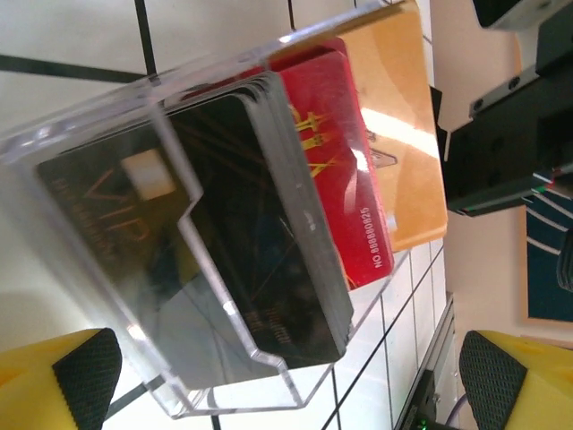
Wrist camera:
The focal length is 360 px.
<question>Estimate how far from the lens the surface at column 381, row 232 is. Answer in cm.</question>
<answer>approx. 12.9 cm</answer>
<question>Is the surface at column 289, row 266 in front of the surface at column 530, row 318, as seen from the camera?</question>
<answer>yes</answer>
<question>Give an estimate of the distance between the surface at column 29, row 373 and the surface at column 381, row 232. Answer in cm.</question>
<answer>approx. 10.7 cm</answer>
